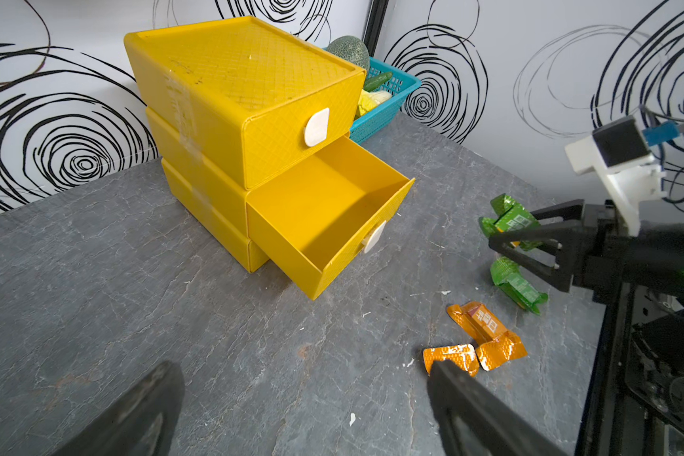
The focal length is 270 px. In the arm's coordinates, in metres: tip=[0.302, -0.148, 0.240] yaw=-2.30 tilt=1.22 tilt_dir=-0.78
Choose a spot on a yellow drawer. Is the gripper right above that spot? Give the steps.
Yellow drawer: pixel (236, 82)
Where the gripper would land: (276, 443)
Gap right in the image ≈ -0.064 m
Gap up in the image ≈ 0.242 m
Image right, in the arm's axes = (cos(yaw), sin(yaw)) = (cos(-2.30), sin(-2.30)) = (-0.666, -0.746)
Image up, in the arm's axes = (-sin(yaw), cos(yaw)) = (0.746, -0.666)
Move = gap right × image right + gap up × image up = -0.064 × (-0.666, -0.746) + 0.242 × (0.746, -0.666) = (0.223, -0.113) m
Goal = tip + move = (0.302, -0.148) + (0.223, -0.113) = (0.525, -0.261) m
Length of the move = √(0.223² + (-0.113)²) = 0.250 m
Lined up (within 0.02 m)? 0.250 ≥ 0.02, so no
